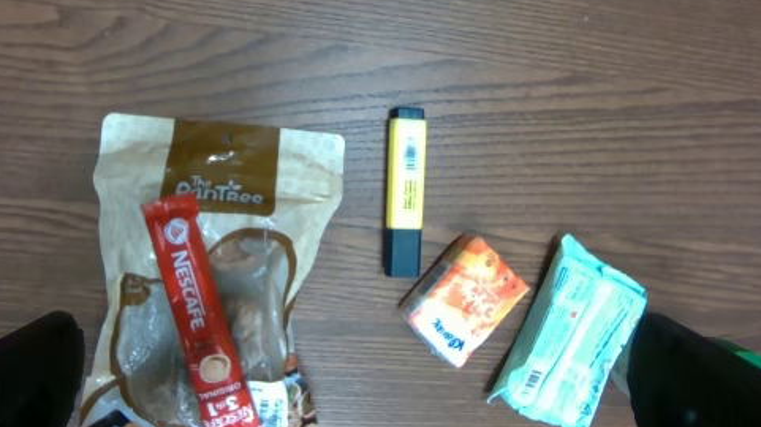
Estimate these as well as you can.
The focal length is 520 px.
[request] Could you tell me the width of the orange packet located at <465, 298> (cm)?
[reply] I'd put it at 7.6 cm.
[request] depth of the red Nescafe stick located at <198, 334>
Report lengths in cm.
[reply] Looks like 30.3 cm.
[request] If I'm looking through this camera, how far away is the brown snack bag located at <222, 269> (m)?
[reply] I'd estimate 0.319 m.
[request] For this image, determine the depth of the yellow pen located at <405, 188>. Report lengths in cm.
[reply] Roughly 35.0 cm from the viewpoint.
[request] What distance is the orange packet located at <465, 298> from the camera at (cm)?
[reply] Somewhere near 34.5 cm.
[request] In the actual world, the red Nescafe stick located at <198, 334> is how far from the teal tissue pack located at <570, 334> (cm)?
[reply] approx 25.4 cm
